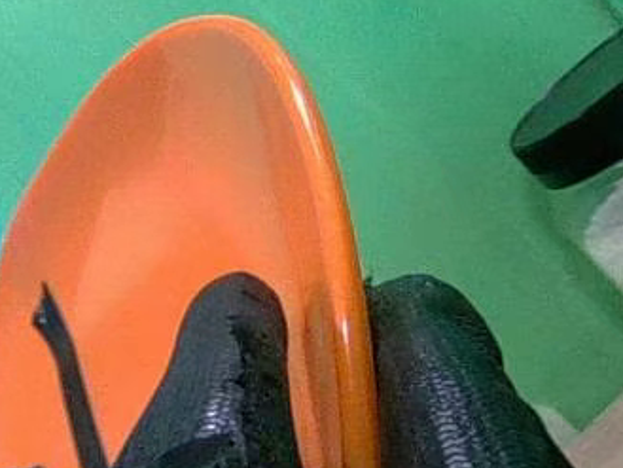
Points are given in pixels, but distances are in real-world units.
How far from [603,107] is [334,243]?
0.935ft

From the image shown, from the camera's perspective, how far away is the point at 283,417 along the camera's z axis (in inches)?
2.70

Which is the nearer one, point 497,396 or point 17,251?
point 497,396

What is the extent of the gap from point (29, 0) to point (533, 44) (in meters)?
0.291

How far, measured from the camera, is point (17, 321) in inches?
10.17

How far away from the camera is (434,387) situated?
69mm

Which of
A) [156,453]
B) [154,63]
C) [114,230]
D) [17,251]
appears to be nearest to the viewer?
[156,453]

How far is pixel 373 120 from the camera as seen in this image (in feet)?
1.449

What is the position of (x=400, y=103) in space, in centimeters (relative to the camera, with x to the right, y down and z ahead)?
(5.0, -7.4, 44.1)

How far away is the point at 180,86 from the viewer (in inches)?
6.22

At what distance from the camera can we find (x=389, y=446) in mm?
71

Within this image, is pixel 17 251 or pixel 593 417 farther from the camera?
pixel 593 417

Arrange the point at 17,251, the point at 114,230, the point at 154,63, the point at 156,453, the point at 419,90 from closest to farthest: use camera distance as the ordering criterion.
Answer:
the point at 156,453, the point at 154,63, the point at 114,230, the point at 17,251, the point at 419,90

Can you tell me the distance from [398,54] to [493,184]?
9.1cm

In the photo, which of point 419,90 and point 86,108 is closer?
point 86,108

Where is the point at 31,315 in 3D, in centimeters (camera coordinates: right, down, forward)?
(-9.4, 2.7, 25.1)

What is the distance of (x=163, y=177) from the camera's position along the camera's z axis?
172 mm

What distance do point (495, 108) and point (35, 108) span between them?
10.52 inches

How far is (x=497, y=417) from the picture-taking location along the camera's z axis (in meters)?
0.066

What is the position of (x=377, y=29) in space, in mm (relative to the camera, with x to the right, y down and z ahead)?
(37, -115, 440)

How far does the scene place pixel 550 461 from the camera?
64 millimetres
